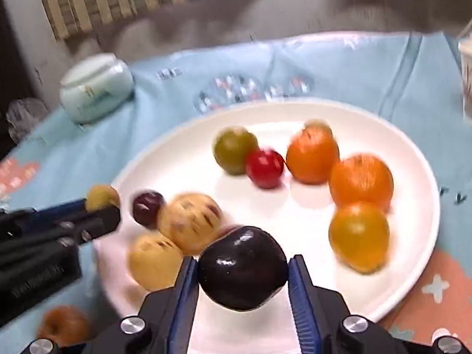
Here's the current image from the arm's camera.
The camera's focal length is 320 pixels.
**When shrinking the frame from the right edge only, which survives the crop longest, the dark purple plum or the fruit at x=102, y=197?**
the fruit

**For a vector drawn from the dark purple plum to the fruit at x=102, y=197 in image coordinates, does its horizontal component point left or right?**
left

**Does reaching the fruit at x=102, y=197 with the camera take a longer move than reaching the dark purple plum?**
yes

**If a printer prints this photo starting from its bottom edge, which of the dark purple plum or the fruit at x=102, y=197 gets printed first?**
the dark purple plum

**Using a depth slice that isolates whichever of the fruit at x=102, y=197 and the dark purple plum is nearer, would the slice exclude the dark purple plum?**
no

